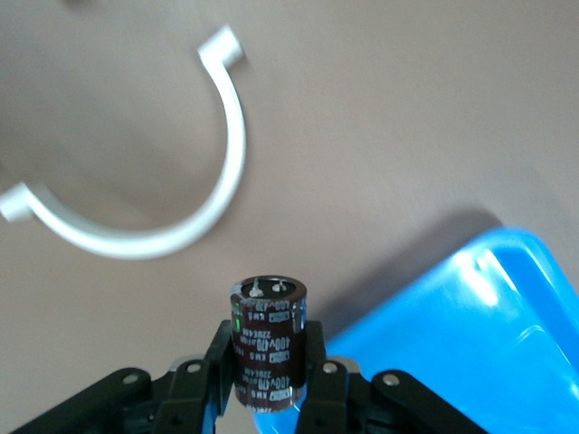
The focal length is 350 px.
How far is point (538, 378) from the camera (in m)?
0.310
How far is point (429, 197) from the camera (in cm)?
27.0
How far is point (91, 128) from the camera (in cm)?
25.0
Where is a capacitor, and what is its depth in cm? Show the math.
Position in the image: (268, 342)
Edge pixels: (268, 276), (268, 412)
Apparent size = 412 - 276 = 136 px
True size ~ 5.4 cm
Depth = focal length * true size / apparent size = 350 * 5.4 / 136 = 13.9 cm
